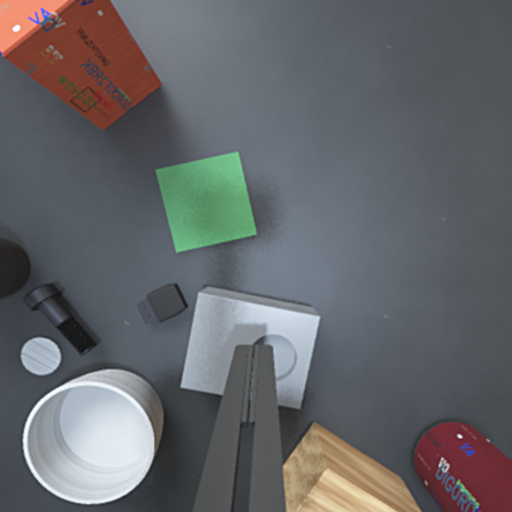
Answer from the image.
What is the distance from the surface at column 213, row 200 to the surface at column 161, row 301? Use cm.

7 cm.

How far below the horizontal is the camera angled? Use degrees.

88°.

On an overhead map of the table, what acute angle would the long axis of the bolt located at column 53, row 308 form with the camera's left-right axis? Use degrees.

52°.

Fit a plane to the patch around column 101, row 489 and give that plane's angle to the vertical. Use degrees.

4°.

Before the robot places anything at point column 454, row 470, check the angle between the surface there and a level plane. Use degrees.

90°.

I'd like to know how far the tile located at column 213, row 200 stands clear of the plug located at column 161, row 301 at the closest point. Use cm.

2 cm.

